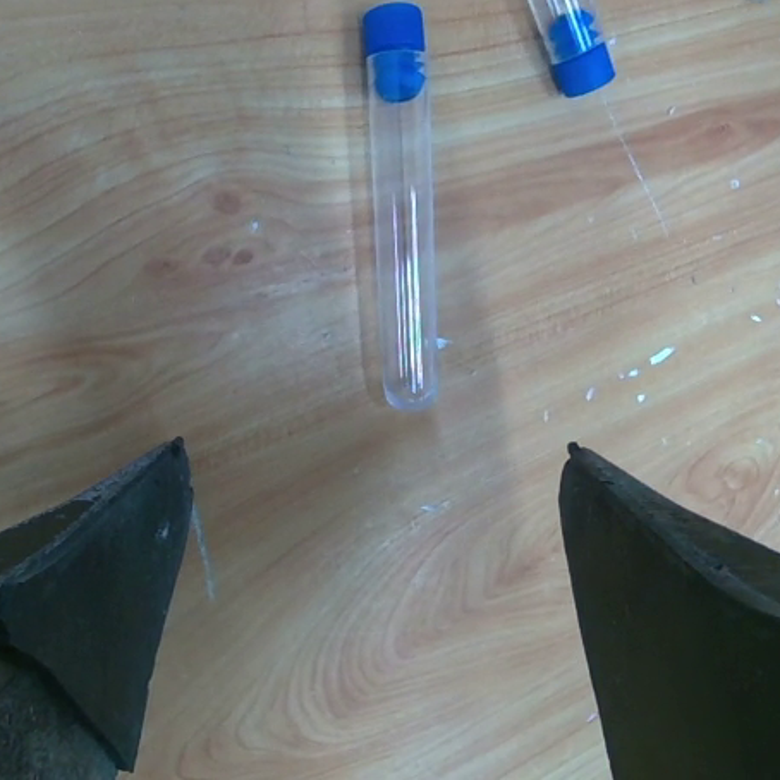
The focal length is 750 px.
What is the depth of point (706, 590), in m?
0.083
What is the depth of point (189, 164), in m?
0.147
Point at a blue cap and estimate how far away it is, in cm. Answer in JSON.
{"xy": [392, 19], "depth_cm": 15.4}
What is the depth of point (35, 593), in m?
0.081
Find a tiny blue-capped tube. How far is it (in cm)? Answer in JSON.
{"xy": [574, 66], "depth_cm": 17.6}
